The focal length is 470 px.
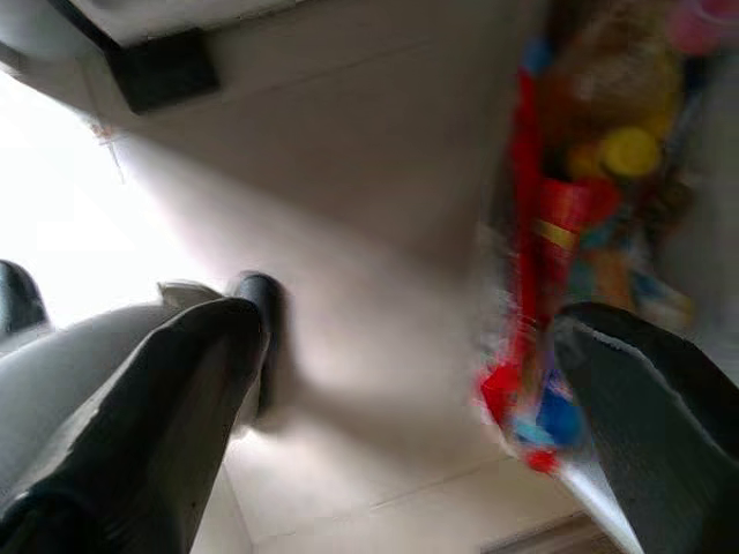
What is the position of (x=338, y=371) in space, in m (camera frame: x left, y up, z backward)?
(0.045, -0.145, -0.663)

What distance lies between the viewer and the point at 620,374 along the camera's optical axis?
3.02 inches

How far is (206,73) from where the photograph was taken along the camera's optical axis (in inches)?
22.96

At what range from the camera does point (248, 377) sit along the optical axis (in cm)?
9.6

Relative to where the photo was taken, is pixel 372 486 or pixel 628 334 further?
pixel 372 486

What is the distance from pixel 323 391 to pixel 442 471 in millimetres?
226

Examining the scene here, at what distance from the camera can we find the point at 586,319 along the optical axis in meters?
0.088

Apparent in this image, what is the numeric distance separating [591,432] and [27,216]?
0.719 m

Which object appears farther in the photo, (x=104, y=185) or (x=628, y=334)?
(x=104, y=185)

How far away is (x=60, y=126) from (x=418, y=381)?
1.952 feet

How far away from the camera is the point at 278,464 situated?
66.6 cm

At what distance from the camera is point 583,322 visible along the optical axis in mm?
88

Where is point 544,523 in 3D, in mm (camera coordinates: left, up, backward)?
(-284, -412, -741)

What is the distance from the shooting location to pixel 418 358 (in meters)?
0.670

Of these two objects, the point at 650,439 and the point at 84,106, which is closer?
the point at 650,439

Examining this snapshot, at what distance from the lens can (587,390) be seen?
0.288 feet

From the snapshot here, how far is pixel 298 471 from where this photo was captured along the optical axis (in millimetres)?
670

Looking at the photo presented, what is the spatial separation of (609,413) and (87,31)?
0.643m

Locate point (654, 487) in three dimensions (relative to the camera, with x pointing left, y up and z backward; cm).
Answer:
(-4.4, -3.4, -7.0)

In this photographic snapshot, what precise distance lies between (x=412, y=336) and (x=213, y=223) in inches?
12.56

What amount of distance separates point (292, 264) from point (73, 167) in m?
0.313
